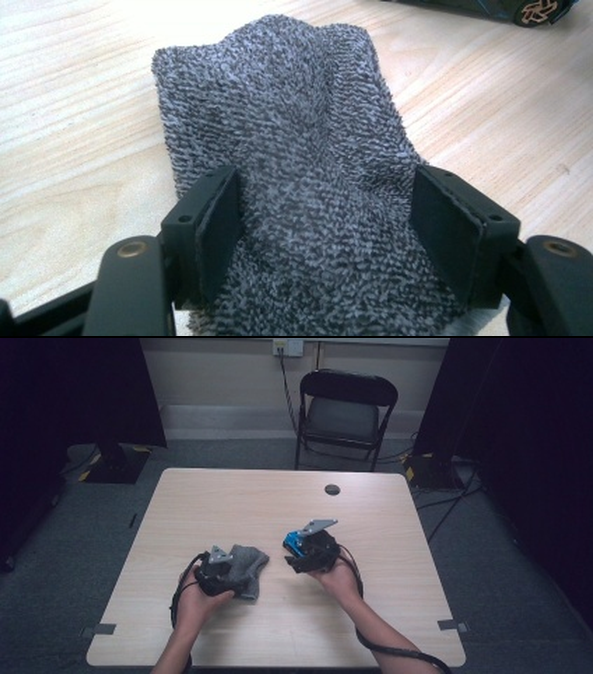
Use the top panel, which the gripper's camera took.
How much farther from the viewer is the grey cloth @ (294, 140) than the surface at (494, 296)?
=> 29 mm.
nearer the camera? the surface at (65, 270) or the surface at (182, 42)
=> That would be the surface at (65, 270).
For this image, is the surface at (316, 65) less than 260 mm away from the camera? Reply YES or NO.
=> YES
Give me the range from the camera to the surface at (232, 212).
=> Close to 86 mm.
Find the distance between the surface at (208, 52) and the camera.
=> Depth: 103 mm.
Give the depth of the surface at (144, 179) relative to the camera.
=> Around 123 mm.
